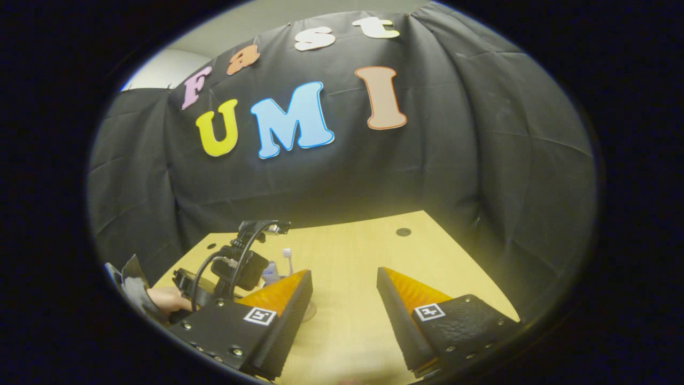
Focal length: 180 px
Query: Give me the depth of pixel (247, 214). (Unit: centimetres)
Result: 77.9 cm
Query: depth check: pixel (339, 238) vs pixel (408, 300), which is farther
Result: Pixel (339, 238)
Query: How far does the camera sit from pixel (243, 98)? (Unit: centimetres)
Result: 60.4 cm
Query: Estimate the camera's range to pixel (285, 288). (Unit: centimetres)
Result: 10.8 cm
